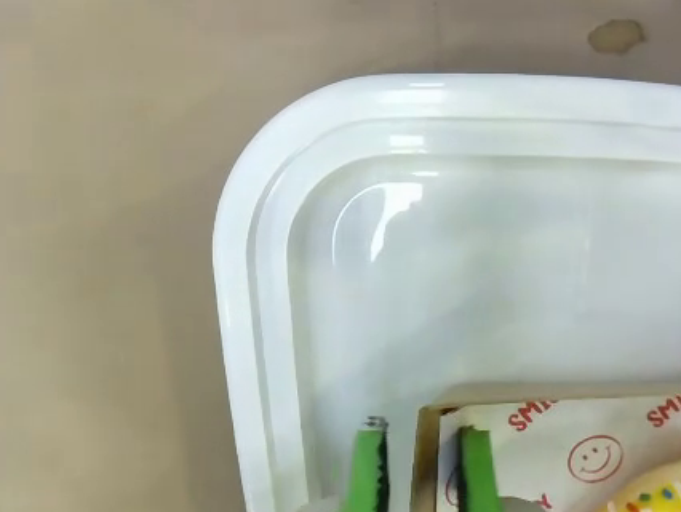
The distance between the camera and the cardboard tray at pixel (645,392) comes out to 14.6cm.
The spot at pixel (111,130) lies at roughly 17.0cm from the camera.
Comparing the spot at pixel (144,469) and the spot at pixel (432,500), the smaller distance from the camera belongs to the spot at pixel (432,500).
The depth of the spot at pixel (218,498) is 19.1cm.
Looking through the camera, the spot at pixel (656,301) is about 14.8cm away.
